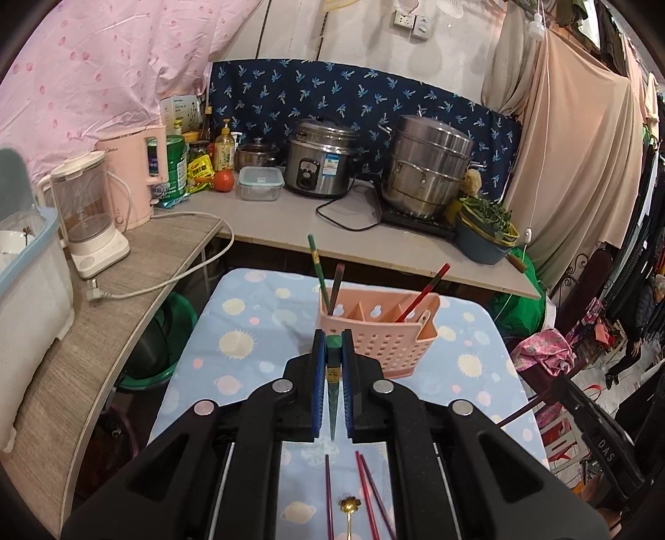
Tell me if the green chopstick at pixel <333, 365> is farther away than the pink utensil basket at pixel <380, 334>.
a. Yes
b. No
b
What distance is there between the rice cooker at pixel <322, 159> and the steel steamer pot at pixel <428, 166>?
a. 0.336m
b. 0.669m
a
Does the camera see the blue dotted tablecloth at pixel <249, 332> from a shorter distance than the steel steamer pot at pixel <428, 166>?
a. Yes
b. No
a
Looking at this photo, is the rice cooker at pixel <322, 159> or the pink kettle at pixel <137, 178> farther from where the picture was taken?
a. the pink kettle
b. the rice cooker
b
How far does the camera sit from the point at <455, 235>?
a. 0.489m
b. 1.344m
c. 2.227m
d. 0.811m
d
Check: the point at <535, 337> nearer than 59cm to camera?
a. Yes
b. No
b
